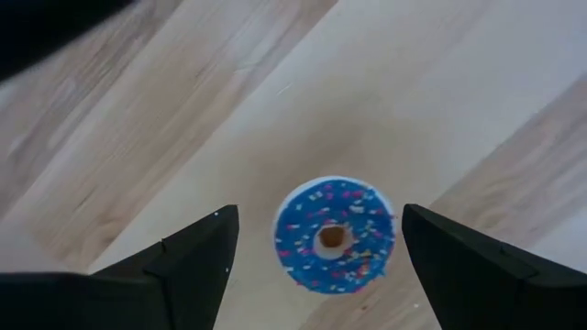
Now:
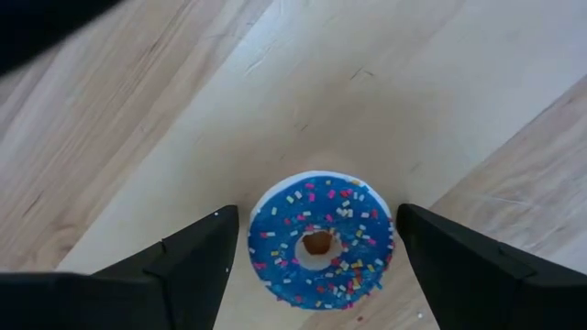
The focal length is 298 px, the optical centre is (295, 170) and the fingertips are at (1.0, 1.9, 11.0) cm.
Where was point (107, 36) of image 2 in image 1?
[163, 62]
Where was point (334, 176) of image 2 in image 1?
[347, 180]
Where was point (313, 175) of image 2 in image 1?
[330, 179]
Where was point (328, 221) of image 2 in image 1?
[343, 216]
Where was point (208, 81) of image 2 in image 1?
[244, 100]
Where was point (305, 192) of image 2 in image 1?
[325, 192]
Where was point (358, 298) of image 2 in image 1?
[366, 283]
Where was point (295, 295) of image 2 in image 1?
[312, 280]
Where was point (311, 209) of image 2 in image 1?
[329, 206]
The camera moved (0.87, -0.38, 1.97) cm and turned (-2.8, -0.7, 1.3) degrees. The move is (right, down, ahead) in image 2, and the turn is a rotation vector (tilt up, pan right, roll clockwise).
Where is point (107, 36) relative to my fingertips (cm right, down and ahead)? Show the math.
In image 1: (163, 62)
Lens distortion: small
Corrected for the turn = (163, 62) rotated by (2.8, 0.7, -1.3) degrees = (162, 49)
Disparity in x = 162 - 107 = 55 px
Pixels from centre = 162 - 295 = -133 px
Depth = (focal length × move right - pixels from centre × move ahead) / disparity = (298 × 0.87 - (-133) × 1.97) / 55 = (259.26 - (-262.01)) / 55 = 521.27 / 55 = 9.5 cm
Right of the camera = (x - centre x) × depth / focal length = (107 - 295) × 9.5 / 298 = -6.0 cm
Down from the camera = (y - centre y) × depth / focal length = (36 - 170) × 9.5 / 298 = -4.3 cm
Offset = (right, down, depth) - fingertips = (-6.0, -4.3, 9.5) - (1.0, 1.9, 11.0) = (-7.0, -6.2, -1.5) cm
Between the fingers? no
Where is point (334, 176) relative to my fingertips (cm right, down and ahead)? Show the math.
In image 1: (347, 180)
Lens distortion: small
Corrected for the turn = (347, 180) rotated by (2.8, 0.7, -1.3) degrees = (351, 164)
Disparity in x = 351 - 334 = 17 px
Pixels from centre = 351 - 295 = 56 px
Depth = (focal length × move right - pixels from centre × move ahead) / disparity = (298 × 0.87 - 56 × 1.97) / 17 = (259.26 - 110.32) / 17 = 148.94 / 17 = 8.8 cm
Right of the camera = (x - centre x) × depth / focal length = (334 - 295) × 8.8 / 298 = 1.2 cm
Down from the camera = (y - centre y) × depth / focal length = (176 - 170) × 8.8 / 298 = 0.2 cm
Offset = (right, down, depth) - fingertips = (1.2, 0.2, 8.8) - (1.0, 1.9, 11.0) = (0.2, -1.7, -2.2) cm
Between the fingers? no
